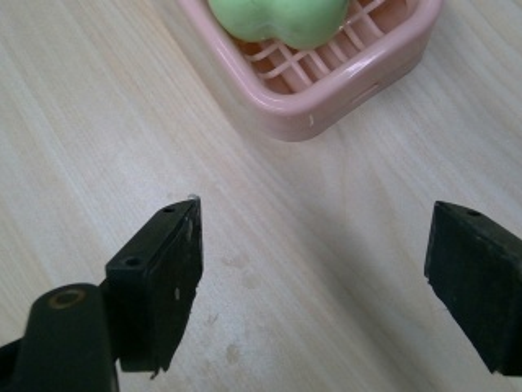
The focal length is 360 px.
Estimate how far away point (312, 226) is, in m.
0.157
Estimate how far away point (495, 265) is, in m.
0.071
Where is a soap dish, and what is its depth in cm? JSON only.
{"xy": [327, 77], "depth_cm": 12.8}
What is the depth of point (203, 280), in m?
0.160
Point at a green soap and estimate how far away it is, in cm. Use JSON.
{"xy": [281, 18], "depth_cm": 12.1}
